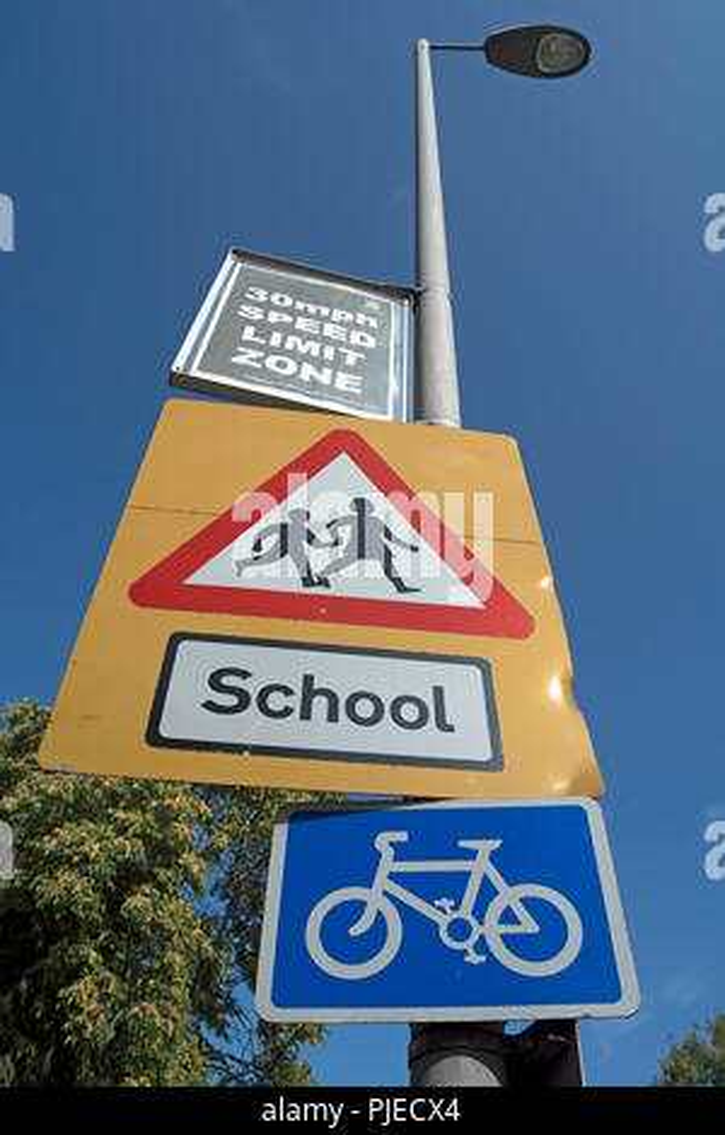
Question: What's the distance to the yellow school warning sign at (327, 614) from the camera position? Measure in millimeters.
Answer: ~1318 mm.

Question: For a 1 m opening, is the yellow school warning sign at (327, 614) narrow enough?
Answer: Yes.

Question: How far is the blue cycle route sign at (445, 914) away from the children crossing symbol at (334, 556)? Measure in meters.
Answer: ~0.624 m.

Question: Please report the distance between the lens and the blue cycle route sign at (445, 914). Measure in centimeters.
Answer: ~100.6 cm.

